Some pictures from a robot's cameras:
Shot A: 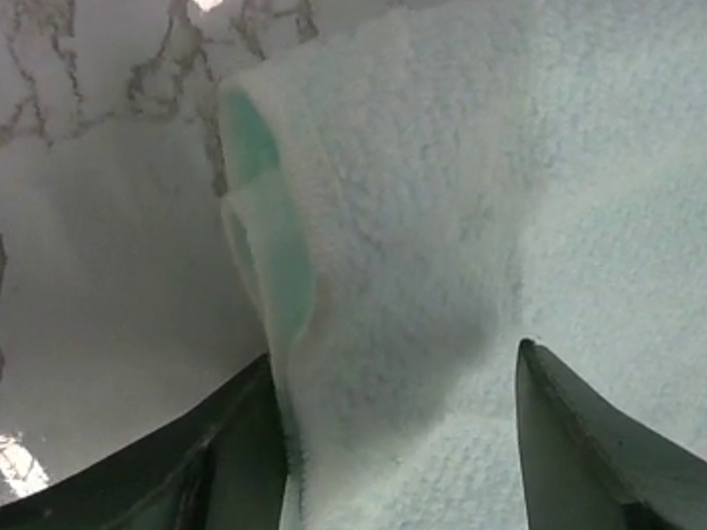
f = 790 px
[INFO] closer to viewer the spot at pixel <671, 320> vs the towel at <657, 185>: the towel at <657, 185>
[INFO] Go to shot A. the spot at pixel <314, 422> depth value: 13.2 centimeters
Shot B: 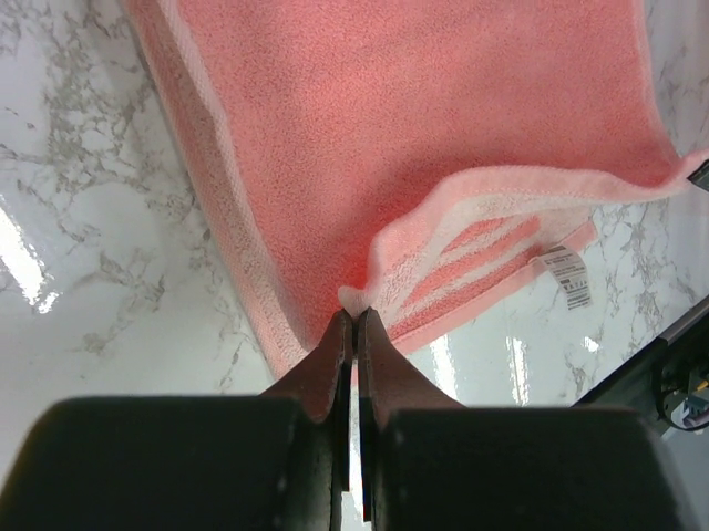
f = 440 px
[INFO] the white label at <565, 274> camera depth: 26.7 centimeters
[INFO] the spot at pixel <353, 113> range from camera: 18.7 centimeters
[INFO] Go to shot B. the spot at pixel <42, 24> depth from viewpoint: 13.5 centimeters
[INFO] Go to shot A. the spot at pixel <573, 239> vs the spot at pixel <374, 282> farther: the spot at pixel <573, 239>
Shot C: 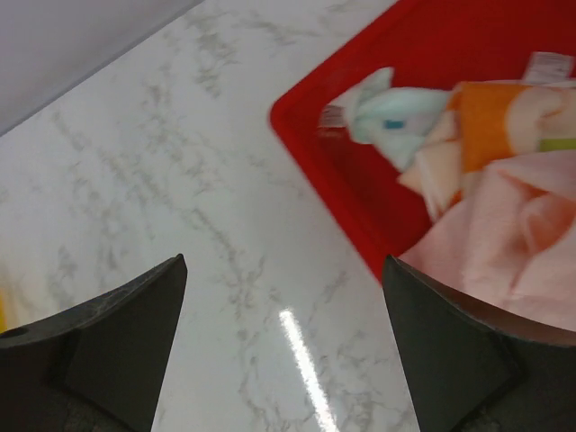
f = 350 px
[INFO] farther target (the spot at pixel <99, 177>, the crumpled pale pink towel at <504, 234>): the spot at pixel <99, 177>
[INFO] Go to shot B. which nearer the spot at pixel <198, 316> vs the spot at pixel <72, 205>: the spot at pixel <72, 205>
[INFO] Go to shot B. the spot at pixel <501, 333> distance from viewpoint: 28.2 centimeters
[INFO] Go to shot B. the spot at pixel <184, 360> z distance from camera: 18.0 centimeters
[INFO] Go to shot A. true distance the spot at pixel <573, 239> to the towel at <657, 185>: 2.2 centimeters
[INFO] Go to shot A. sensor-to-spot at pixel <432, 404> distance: 14.6 centimeters
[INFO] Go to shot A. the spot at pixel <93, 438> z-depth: 14.1 centimeters
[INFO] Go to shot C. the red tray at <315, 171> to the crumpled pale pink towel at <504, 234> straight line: 15.4 centimeters
